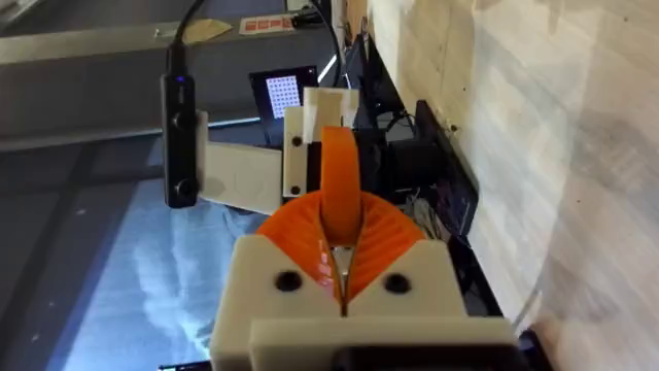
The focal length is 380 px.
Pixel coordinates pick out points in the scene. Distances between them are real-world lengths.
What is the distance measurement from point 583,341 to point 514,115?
0.572 ft

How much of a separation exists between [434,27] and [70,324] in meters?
2.744

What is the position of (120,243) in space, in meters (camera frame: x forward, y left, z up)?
(2.665, 1.507, -0.452)

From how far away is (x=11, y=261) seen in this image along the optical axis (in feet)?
8.622

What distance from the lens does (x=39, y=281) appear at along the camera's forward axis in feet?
8.231

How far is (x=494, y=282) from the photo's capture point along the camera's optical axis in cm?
38.5

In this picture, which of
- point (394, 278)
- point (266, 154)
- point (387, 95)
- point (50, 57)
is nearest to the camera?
point (394, 278)

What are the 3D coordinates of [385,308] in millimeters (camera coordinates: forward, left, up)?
(122, -17, -42)

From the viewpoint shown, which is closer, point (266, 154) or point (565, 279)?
point (565, 279)

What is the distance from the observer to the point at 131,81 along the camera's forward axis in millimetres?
3191

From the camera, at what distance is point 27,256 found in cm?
265.1

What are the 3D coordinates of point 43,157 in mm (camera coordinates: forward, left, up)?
(3303, 2548, 201)

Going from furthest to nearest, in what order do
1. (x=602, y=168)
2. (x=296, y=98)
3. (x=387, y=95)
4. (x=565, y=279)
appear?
(x=296, y=98)
(x=387, y=95)
(x=565, y=279)
(x=602, y=168)

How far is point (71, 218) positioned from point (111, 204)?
0.293 m

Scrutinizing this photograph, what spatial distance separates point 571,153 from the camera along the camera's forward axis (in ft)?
0.816

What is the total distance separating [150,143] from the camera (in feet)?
10.917

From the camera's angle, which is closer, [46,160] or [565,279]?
[565,279]

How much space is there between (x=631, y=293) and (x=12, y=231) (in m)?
3.646

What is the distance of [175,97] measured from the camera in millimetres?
336

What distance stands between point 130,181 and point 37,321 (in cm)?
113.4

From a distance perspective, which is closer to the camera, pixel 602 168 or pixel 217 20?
pixel 602 168

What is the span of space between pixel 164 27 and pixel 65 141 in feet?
4.437

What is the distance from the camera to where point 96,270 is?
2.532 metres
